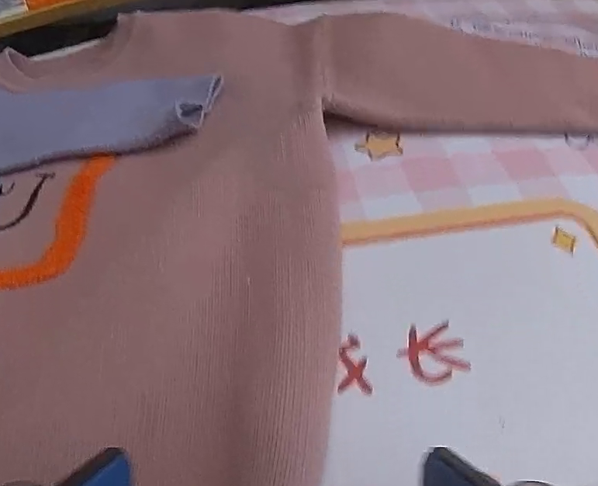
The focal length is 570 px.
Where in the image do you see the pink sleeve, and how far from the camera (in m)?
(524, 88), 0.333 m

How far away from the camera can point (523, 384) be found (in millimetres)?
191

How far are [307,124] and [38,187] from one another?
15.2cm

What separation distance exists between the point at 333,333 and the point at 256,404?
42 mm

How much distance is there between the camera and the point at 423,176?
285mm

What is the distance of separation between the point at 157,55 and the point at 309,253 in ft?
0.81

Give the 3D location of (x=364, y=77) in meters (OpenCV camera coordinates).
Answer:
(0.041, -0.104, 0.351)

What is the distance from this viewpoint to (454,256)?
0.792 feet

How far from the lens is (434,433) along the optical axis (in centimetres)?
18.1

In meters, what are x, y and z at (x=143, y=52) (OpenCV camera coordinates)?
(-0.114, -0.146, 0.410)

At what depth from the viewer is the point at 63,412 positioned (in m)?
0.19

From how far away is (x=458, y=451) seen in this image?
17.5 centimetres

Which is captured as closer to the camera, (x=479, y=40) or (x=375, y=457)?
(x=375, y=457)

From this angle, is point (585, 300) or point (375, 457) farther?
point (585, 300)

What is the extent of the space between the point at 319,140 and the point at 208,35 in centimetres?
18.0

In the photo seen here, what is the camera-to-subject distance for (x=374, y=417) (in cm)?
18.9

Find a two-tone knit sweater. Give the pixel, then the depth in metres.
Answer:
(152, 298), 0.224 metres

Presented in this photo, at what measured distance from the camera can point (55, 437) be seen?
0.594 ft

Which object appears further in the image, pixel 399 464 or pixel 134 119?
pixel 134 119
